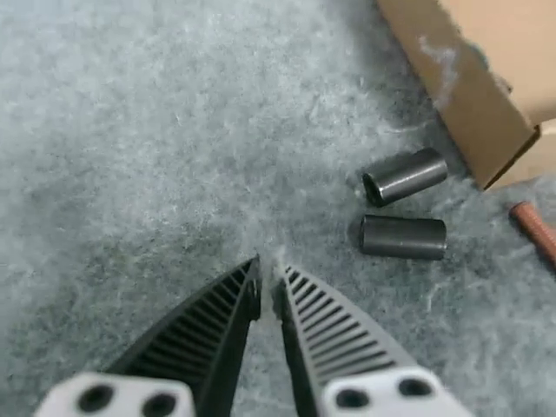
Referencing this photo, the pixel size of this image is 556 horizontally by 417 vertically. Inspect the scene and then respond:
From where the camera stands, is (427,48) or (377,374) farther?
(427,48)

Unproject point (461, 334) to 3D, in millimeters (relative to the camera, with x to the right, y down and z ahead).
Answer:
(75, 51, 160)

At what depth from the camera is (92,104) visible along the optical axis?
22.3 centimetres

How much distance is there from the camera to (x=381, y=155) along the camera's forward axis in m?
0.20

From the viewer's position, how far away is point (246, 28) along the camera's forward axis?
23.8 cm

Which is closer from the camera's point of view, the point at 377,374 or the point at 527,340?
the point at 377,374

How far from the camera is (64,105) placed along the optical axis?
0.736 ft

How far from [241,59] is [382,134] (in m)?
0.09

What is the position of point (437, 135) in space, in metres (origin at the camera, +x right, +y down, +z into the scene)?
(0.080, -0.037, 0.197)

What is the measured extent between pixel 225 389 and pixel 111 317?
10.0 centimetres

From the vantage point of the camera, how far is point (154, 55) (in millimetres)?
234

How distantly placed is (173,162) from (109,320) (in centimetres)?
8.1

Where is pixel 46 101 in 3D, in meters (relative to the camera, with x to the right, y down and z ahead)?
(-0.133, -0.062, 0.227)

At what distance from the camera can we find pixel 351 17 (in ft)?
0.77

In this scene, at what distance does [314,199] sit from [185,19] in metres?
0.15

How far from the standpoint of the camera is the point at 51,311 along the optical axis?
0.580 feet

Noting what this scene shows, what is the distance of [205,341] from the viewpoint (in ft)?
0.30

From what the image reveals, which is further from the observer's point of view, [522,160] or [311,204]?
[311,204]

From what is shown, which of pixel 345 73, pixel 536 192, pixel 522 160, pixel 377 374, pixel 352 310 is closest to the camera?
pixel 377 374

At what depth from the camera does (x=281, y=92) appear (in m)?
0.21

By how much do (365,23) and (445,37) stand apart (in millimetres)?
73

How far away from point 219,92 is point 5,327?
0.15 meters

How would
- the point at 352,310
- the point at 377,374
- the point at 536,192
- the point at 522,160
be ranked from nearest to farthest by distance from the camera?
the point at 377,374
the point at 352,310
the point at 522,160
the point at 536,192
